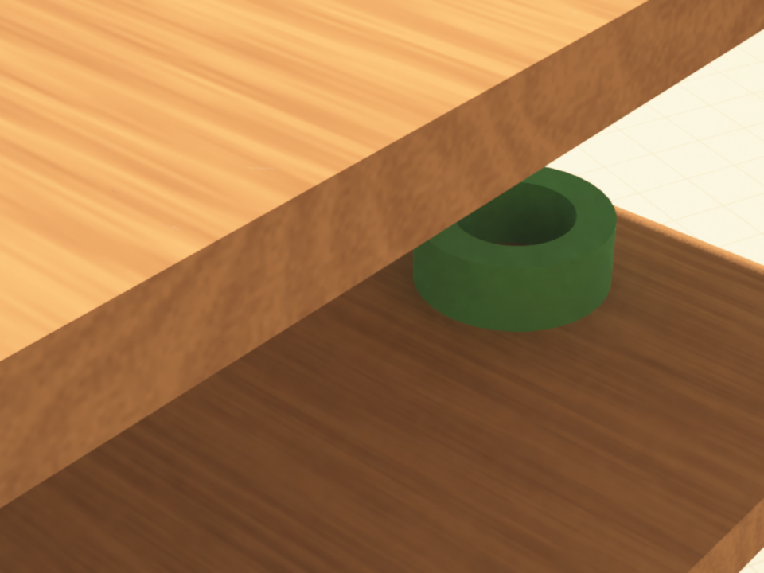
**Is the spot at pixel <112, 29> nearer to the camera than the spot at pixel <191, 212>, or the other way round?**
From the camera's viewpoint, the closer of the spot at pixel <191, 212> and the spot at pixel <112, 29> is the spot at pixel <191, 212>.

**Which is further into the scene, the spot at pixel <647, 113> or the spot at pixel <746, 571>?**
Measured from the camera, the farther of the spot at pixel <647, 113> and the spot at pixel <746, 571> is the spot at pixel <647, 113>.

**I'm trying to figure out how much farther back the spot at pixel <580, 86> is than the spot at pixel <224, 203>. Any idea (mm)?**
The offset in depth of the spot at pixel <580, 86> relative to the spot at pixel <224, 203> is 42 mm.

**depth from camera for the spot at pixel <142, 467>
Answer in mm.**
Seen from the camera, the spot at pixel <142, 467> lies at a depth of 364 mm.

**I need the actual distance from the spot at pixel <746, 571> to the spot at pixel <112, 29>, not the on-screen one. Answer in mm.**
The actual distance between the spot at pixel <746, 571> and the spot at pixel <112, 29> is close to 391 mm.

